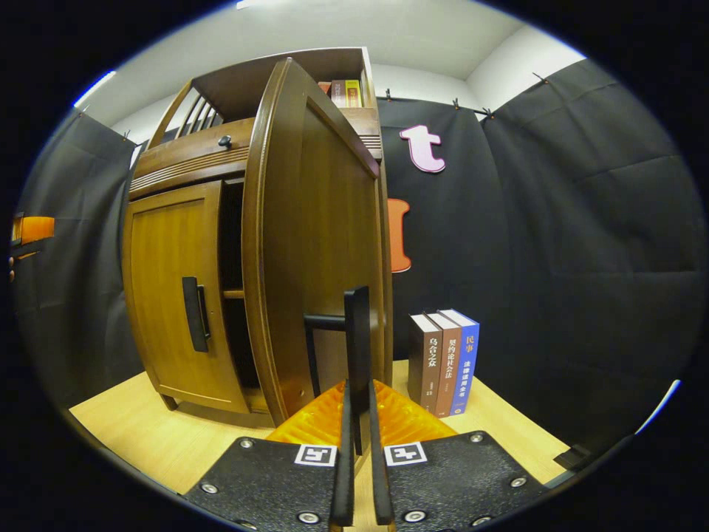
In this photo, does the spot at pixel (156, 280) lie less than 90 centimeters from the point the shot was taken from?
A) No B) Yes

B

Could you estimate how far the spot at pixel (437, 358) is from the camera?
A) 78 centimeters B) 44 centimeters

B

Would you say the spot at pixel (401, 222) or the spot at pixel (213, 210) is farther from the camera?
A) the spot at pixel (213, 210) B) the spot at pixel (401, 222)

B

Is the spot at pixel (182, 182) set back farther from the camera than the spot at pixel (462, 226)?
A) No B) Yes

A

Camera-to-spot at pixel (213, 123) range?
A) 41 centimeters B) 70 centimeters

B

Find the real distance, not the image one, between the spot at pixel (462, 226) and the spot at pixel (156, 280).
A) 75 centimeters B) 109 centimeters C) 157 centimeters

B

